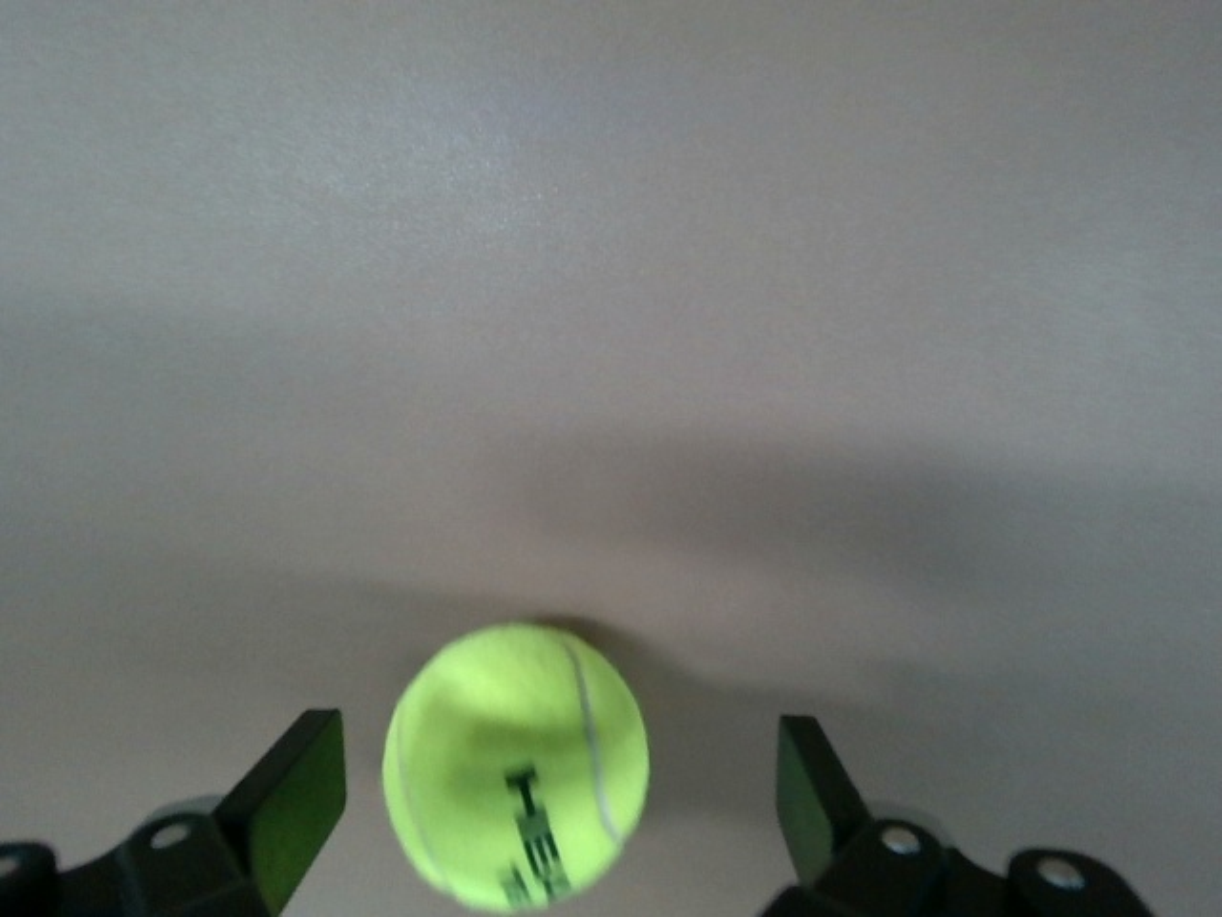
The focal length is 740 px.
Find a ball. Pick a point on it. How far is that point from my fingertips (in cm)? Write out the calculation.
Where the fingertips would meet: at (566, 730), depth: about 16.4 cm
Ball: at (514, 763), depth: about 15.8 cm
Ahead = object depth - fingertip depth = 15.8 - 16.4 = -0.6 cm
Right of the fingertips: about -1.1 cm
Down from the fingertips: about 0.5 cm
Straight-line distance = sqrt(ahead^2 + right^2 + down^2) = sqrt((-0.6)^2 + (-1.1)^2 + 0.5^2) = 1.3 cm
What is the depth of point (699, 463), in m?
0.180
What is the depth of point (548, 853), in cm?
15.8
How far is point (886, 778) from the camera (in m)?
0.193
